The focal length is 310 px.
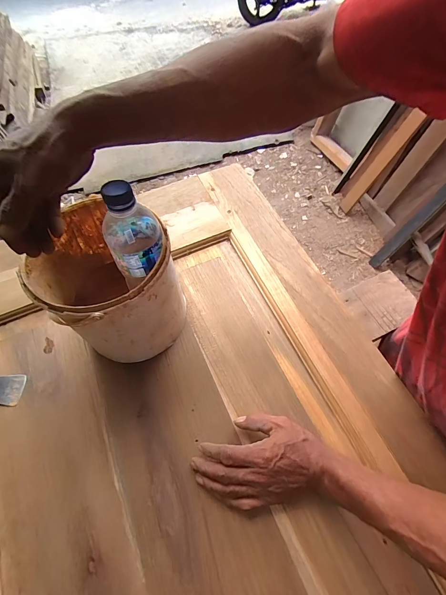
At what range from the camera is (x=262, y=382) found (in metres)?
0.477

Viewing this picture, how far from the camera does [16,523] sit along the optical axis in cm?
39.8

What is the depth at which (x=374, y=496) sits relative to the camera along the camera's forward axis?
313 mm

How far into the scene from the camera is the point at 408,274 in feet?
4.727

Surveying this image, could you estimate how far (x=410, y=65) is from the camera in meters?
0.230

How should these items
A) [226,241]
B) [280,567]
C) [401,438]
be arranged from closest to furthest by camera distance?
[280,567] → [401,438] → [226,241]

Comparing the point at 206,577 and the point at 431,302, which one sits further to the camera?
the point at 206,577

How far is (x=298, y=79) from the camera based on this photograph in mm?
288

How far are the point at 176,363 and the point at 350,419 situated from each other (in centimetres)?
27.2

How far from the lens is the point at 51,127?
28.1 centimetres

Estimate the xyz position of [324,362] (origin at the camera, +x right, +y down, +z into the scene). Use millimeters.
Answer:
(158, 101, 481)

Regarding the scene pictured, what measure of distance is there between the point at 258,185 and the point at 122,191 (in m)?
1.644

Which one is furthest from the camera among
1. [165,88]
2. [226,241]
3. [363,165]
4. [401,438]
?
[363,165]

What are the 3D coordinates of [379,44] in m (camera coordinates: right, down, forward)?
(0.114, -0.185, 0.226)

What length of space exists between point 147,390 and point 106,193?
296 millimetres

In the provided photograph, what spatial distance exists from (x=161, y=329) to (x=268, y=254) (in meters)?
0.255

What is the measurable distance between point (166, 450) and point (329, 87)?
1.555ft

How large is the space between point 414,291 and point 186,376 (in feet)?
4.533

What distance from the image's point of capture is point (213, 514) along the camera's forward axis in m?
0.396

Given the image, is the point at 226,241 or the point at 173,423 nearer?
the point at 173,423

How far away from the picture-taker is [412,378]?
0.428m

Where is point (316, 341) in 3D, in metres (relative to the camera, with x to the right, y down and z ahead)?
(0.151, 0.070, 0.497)
